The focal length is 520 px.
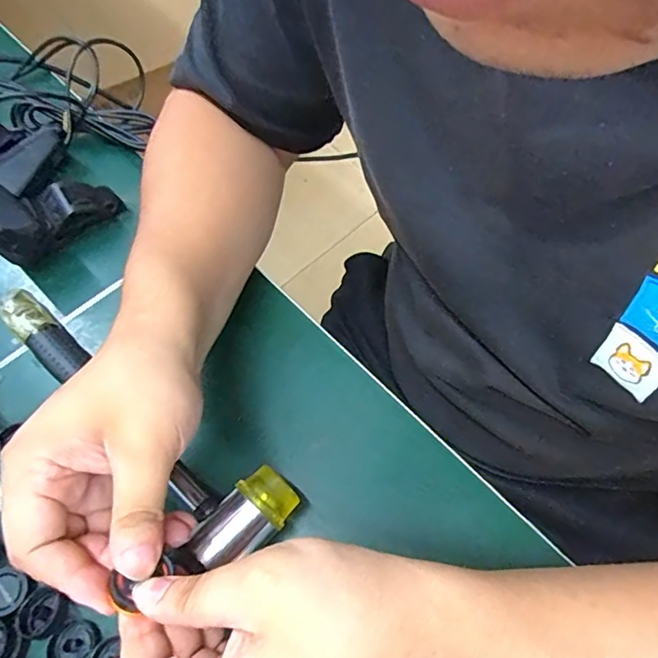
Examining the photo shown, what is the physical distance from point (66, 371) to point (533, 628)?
331 millimetres

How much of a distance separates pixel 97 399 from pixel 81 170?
310mm

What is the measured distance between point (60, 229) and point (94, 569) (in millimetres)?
265

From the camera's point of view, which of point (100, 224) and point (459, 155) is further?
point (100, 224)

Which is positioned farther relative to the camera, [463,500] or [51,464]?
[463,500]

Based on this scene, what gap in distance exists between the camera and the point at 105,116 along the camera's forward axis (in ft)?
1.53

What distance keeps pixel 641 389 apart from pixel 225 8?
1.066 ft

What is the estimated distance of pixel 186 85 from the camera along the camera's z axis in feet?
1.26

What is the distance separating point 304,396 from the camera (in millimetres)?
342

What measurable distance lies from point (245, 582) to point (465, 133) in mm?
230

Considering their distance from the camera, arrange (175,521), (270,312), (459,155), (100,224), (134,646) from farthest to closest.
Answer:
(100,224) → (270,312) → (459,155) → (175,521) → (134,646)

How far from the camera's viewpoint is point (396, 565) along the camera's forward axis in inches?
8.03

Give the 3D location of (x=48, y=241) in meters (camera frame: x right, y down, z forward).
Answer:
(-0.198, -0.060, 0.393)

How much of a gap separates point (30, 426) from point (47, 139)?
294 mm

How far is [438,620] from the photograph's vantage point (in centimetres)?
18.9

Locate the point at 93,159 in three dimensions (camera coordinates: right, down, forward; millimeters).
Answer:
(-199, -142, 476)

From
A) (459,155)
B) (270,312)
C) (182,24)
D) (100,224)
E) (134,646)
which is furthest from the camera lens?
(182,24)

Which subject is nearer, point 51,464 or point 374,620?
point 374,620

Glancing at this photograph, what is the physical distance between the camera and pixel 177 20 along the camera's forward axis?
1250 mm

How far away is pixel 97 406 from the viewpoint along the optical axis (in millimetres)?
232

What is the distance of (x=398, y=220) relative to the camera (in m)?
0.35

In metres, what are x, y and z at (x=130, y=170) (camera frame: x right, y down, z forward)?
(-0.163, -0.128, 0.458)

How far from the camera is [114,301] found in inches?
15.55
